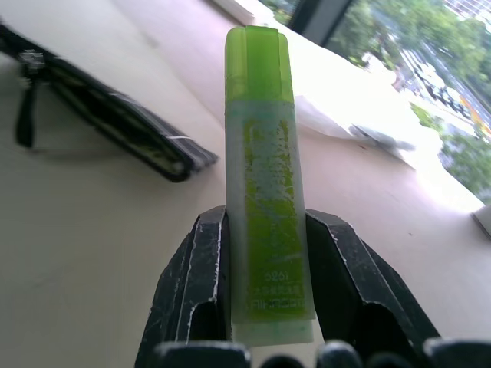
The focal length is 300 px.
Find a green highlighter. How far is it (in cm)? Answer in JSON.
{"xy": [271, 289], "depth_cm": 8.3}
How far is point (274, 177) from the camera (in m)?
0.092
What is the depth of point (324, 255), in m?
0.076
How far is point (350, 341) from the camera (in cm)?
6.3
